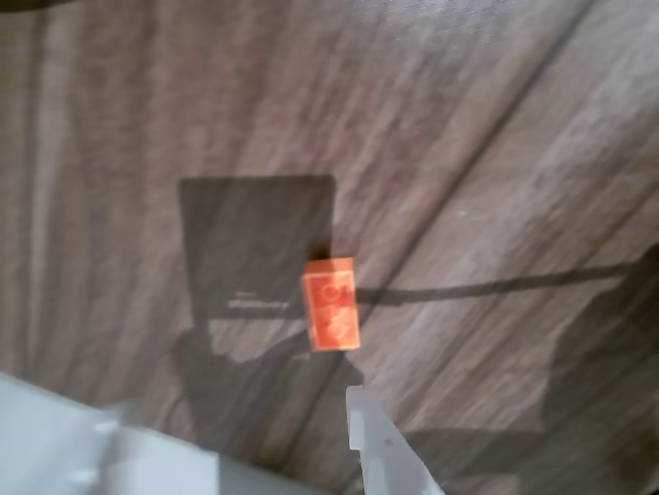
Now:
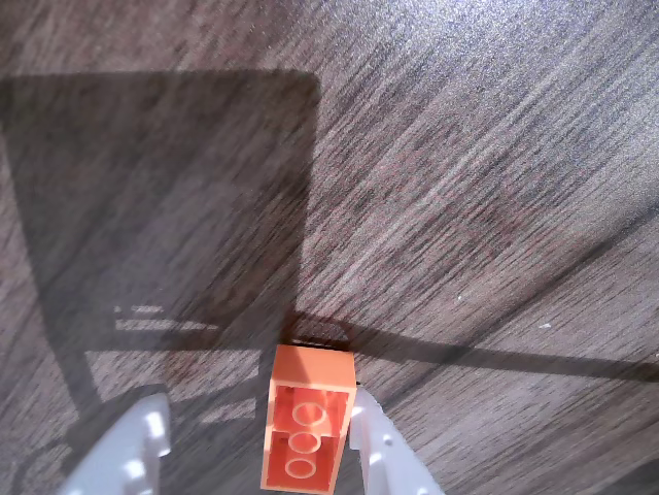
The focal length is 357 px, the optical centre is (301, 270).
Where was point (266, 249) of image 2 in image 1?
[283, 207]
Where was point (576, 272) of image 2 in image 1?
[467, 175]
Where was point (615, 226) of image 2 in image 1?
[480, 140]
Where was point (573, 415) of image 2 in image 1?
[509, 271]
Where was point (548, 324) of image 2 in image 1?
[464, 212]
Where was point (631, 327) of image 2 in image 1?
[522, 200]
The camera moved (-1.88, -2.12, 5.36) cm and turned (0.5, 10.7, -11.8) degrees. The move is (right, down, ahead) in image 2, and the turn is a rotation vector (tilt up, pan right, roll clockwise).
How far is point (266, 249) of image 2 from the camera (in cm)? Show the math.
In image 1: (283, 207)
Lens distortion: small
Without the rotation = (283, 207) rotated by (-0.5, -10.7, 11.8) degrees = (229, 199)
Parallax in y = 199 − 249 = -50 px
Pixels from centre = 199 − 270 = -71 px
Depth = (focal length × move down − pixels from centre × move ahead) ÷ parallax = (357 × (-2.12) − (-71) × 5.36) ÷ (-50) = (-756.84 − (-380.56)) ÷ (-50) = -376.28 ÷ (-50) = 7.5 cm
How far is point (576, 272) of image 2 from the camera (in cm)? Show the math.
In image 1: (467, 175)
Lens distortion: small
Without the rotation = (467, 175) rotated by (-0.5, -10.7, 11.8) degrees = (406, 212)
Parallax in x = 406 − 576 = -170 px
Pixels from centre = 406 − 301 = 105 px
Depth = (focal length × move right − pixels from centre × move ahead) ÷ parallax = (357 × (-1.88) − 105 × 5.36) ÷ (-170) = (-671.16 − 562.8) ÷ (-170) = -1233.96 ÷ (-170) = 7.3 cm
